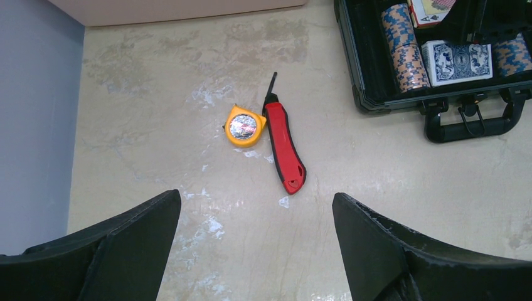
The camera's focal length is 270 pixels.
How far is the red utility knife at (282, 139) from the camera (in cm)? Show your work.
True size ≈ 16.5 cm
Edge pixels: (268, 91), (297, 190)
Apparent size = √((297 − 268)² + (190 − 91)²) = 103 px
Distance = focal length × true size ÷ apparent size = 270 × 16.5 ÷ 103 = 43.3 cm
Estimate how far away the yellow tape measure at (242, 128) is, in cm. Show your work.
True size ≈ 5.5 cm
Edge pixels: (236, 145), (250, 111)
Apparent size = √((250 − 236)² + (145 − 111)²) = 37 px
Distance = focal length × true size ÷ apparent size = 270 × 5.5 ÷ 37 = 40.1 cm
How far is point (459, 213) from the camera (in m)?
0.391
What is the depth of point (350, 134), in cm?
42.0
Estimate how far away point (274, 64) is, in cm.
44.9
